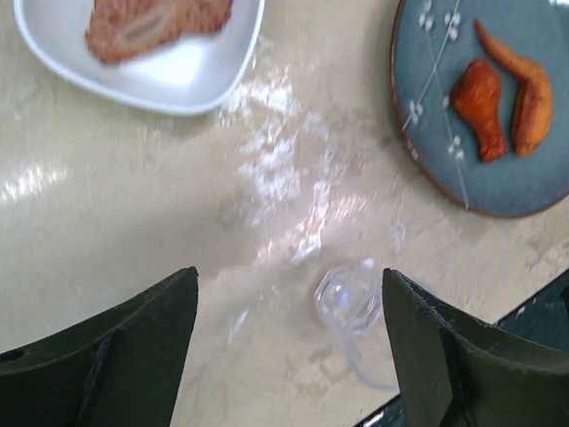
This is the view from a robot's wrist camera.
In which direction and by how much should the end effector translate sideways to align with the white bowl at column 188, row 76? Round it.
0.06 meters left.
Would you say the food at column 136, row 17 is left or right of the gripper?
Left.
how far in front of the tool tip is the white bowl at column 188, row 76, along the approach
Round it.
Approx. 0.13 meters.
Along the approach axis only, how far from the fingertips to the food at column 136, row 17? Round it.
Approx. 0.13 meters.
